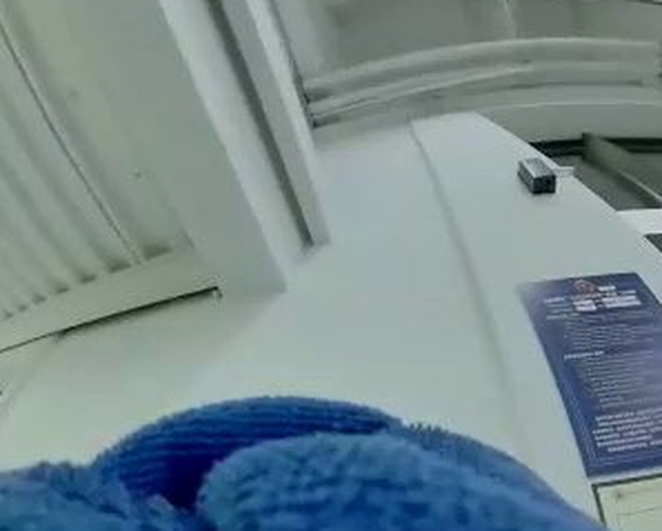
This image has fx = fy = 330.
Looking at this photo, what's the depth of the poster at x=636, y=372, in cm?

42.1 centimeters

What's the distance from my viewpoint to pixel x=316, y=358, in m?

0.721 meters

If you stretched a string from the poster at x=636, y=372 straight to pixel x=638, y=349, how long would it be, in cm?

5.5 centimeters

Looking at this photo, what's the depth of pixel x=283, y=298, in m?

0.976 meters

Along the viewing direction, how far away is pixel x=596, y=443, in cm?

35.4 centimeters

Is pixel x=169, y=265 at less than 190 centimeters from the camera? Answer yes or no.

Yes

